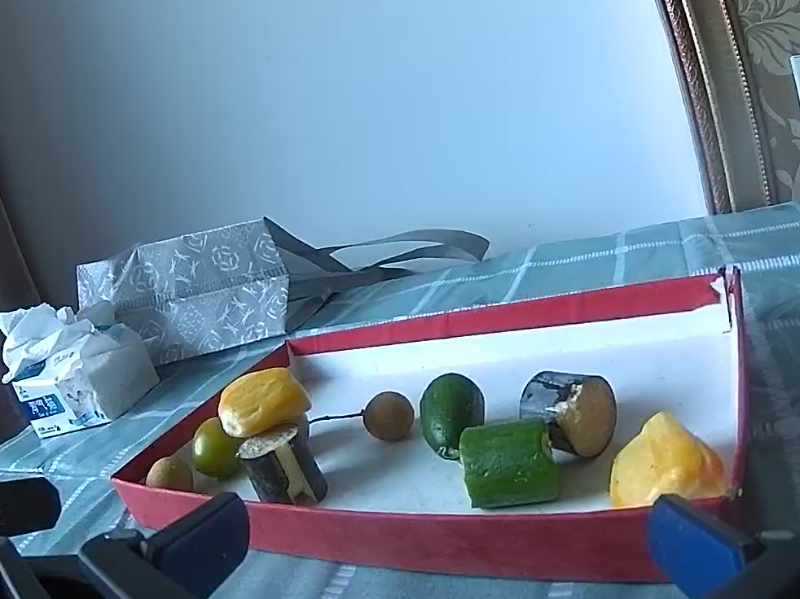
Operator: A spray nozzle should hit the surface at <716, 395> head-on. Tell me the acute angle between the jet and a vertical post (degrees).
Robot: About 2°
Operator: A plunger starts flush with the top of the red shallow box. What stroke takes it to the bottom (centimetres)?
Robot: About 3.3 centimetres
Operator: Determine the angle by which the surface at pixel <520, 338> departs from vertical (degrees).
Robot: About 24°
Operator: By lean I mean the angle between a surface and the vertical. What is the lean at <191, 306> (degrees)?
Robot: About 24°
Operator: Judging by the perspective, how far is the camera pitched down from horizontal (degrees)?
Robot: About 15°
